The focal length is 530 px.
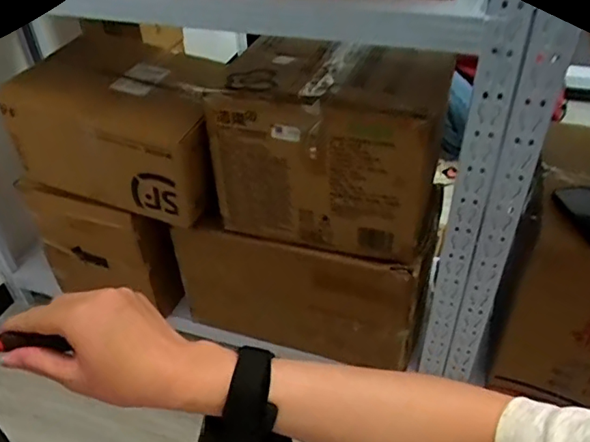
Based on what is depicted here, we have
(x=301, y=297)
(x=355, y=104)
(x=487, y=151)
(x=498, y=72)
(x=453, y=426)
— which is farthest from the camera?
(x=301, y=297)

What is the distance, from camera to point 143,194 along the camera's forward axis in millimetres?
1033

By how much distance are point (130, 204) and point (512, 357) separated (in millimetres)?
815

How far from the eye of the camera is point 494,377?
1087 millimetres

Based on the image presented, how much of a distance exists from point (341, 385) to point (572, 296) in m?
0.69

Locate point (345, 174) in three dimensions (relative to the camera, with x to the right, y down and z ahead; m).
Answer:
(0.083, -0.077, 0.889)

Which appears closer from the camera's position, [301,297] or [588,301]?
[588,301]

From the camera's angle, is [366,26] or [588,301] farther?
[366,26]

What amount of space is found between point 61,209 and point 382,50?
2.474ft

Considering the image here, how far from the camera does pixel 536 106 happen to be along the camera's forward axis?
0.69 metres

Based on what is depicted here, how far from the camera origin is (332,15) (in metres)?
1.29

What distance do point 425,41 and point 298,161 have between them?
1.058 feet

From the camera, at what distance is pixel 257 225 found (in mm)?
1037

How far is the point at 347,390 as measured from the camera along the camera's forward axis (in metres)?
0.37

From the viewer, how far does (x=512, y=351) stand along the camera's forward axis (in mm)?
1050

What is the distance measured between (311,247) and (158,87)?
0.42 m

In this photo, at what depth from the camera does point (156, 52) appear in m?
1.13

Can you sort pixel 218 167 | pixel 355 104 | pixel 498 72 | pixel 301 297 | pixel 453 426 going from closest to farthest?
pixel 453 426, pixel 498 72, pixel 355 104, pixel 218 167, pixel 301 297

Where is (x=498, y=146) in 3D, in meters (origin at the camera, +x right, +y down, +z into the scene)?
(0.289, -0.106, 0.761)

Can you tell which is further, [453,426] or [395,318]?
[395,318]

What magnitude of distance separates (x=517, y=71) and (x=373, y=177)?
0.28m

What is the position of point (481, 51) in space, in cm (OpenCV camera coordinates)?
(25.5, -23.2, 73.1)

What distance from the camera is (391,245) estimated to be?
988 mm
